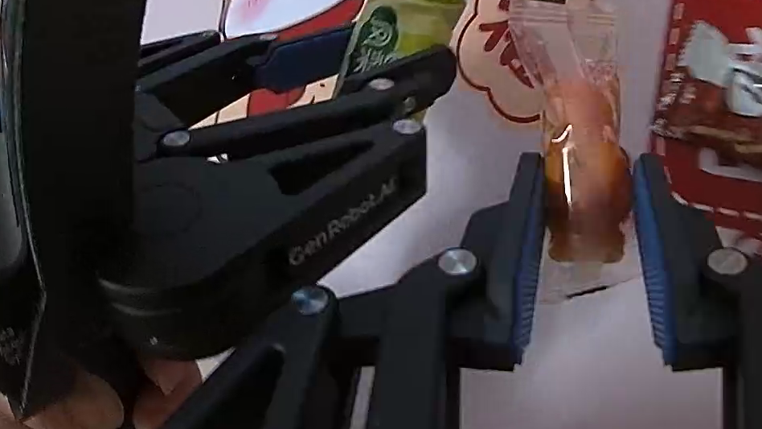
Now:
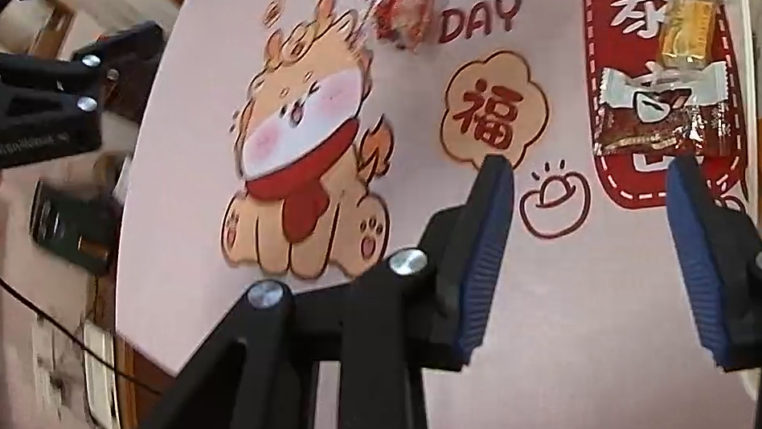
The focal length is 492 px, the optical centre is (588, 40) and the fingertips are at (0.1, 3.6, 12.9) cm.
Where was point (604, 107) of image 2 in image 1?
[682, 72]
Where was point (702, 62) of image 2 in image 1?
out of view
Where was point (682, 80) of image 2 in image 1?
out of view
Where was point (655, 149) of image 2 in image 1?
[736, 151]
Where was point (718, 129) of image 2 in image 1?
out of view
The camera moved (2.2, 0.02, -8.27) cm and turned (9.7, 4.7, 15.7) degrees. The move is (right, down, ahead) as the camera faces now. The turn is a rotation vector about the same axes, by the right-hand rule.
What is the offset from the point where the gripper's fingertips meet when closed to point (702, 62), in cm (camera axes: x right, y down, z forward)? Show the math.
Same point in image 1: out of view, so can't triangulate
Depth by eye ~ 28.6 cm
Right of the camera = (x - centre x) * depth / focal length = (702 - 588) * 28.6 / 492 = 6.6 cm
Down from the camera = (y - centre y) * depth / focal length = (62 - 40) * 28.6 / 492 = 1.3 cm
Offset = (right, down, depth) - fingertips = (6.6, 1.3, 28.6) - (0.1, 3.6, 12.9) = (6.5, -2.3, 15.7) cm
Between the fingers? no
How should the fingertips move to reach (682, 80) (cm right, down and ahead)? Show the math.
Same point in image 1: out of view, so can't triangulate
Depth by eye ~ 28.8 cm
Right of the camera = (x - centre x) * depth / focal length = (682 - 588) * 28.8 / 492 = 5.5 cm
Down from the camera = (y - centre y) * depth / focal length = (80 - 40) * 28.8 / 492 = 2.3 cm
Offset = (right, down, depth) - fingertips = (5.5, 2.3, 28.8) - (0.1, 3.6, 12.9) = (5.4, -1.3, 15.9) cm
Between the fingers? no
